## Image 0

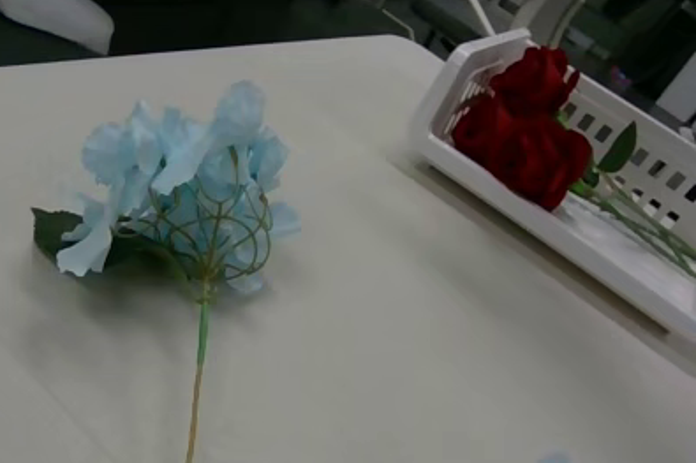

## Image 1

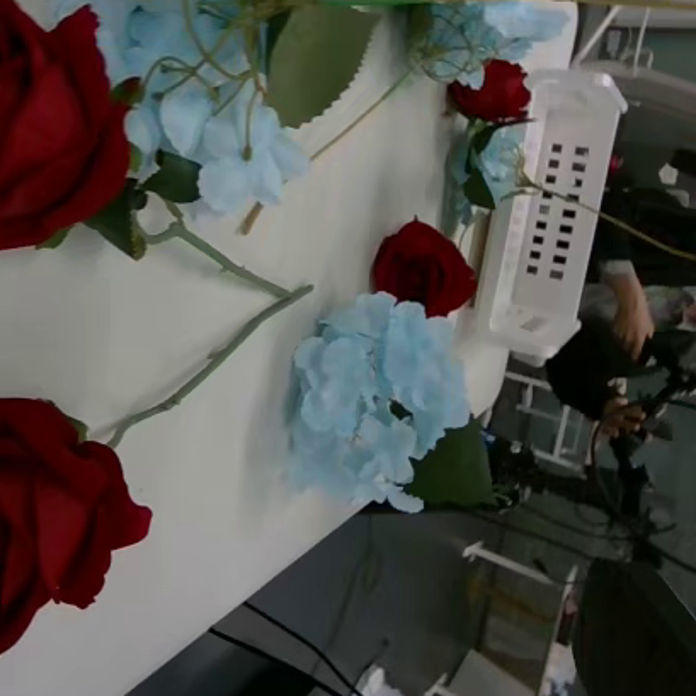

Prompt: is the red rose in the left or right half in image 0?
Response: Right

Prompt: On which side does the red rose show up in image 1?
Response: Left

